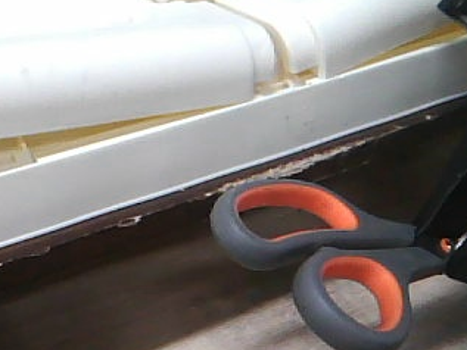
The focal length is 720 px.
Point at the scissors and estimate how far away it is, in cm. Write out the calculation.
Pixel: (377, 253)
Endpoints: (211, 217), (410, 302)
Size in pixels = √((410 − 211)² + (302 − 217)²) = 216 px
Real size ≈ 7.3 cm
Distance = focal length × real size / size in pixels = 720 × 7.3 / 216 = 24.3 cm
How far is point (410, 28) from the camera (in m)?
0.306
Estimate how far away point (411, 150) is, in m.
0.328
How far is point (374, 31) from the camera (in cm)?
29.7
